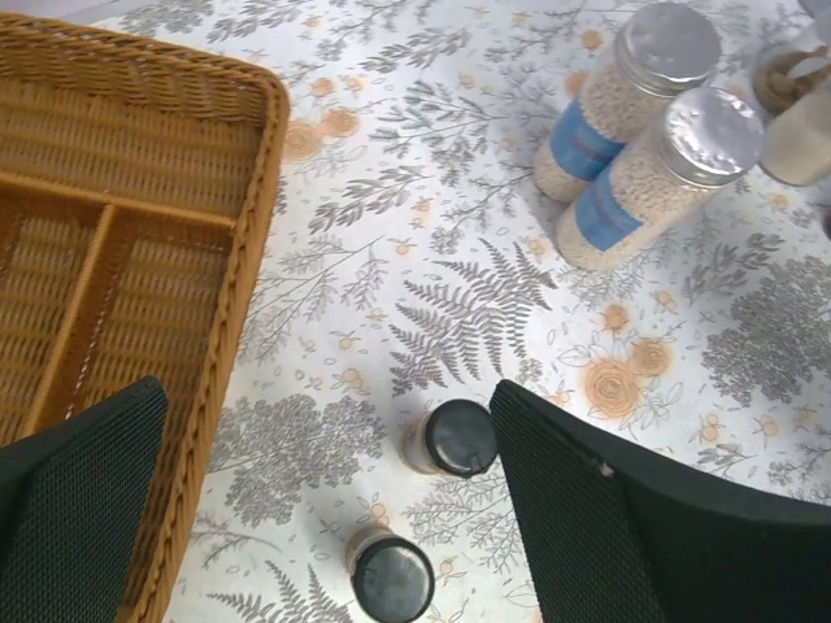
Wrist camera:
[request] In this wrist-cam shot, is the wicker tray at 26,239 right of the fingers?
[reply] no
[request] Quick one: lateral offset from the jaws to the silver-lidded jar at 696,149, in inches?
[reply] Roughly 7.7 in right.
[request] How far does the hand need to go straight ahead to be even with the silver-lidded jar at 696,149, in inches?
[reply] Something like 7.1 in.
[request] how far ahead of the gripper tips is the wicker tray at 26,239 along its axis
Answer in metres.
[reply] 0.232 m or so.
